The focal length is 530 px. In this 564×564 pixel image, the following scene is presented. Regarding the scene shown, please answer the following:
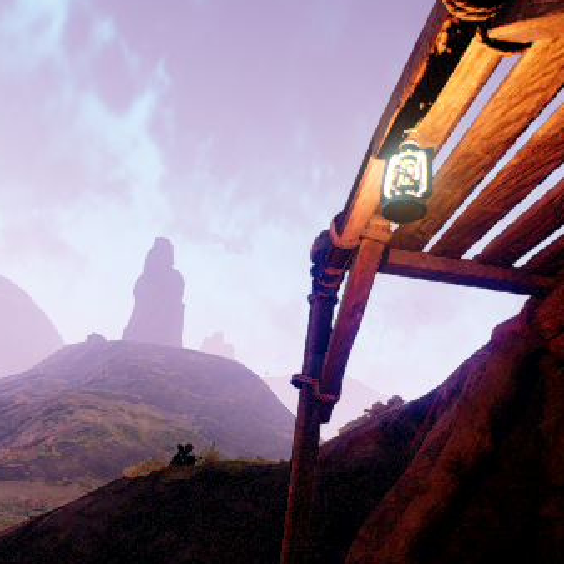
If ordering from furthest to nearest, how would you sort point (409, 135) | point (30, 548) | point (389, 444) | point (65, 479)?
1. point (65, 479)
2. point (389, 444)
3. point (30, 548)
4. point (409, 135)

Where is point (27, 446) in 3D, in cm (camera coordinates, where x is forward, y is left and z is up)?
(3910, 2007, -1302)

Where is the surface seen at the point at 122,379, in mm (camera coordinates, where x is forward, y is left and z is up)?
(70508, 21904, -13704)

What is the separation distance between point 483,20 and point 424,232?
252cm

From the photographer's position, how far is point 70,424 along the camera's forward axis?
44600mm

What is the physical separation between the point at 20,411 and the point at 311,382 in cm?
5864

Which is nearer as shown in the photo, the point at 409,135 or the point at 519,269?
the point at 409,135

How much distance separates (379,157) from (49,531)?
670 centimetres

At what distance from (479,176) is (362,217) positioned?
87 cm

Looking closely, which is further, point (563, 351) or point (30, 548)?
point (30, 548)

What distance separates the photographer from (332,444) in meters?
9.16

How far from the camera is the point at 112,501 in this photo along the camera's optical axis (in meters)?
7.56

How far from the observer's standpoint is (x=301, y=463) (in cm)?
515

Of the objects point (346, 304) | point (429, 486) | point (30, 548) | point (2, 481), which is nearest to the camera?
point (346, 304)

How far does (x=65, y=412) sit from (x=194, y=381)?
95.9 feet

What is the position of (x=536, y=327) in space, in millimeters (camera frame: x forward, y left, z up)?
(5584, -2551, -524)

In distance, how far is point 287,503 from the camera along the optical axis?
5.05 meters

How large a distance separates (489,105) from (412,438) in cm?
583

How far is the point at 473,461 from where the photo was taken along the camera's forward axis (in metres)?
5.17

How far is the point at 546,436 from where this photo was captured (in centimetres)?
537

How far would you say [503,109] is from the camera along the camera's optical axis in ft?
11.7

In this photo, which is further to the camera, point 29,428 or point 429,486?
point 29,428

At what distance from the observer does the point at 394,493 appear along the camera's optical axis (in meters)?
5.79
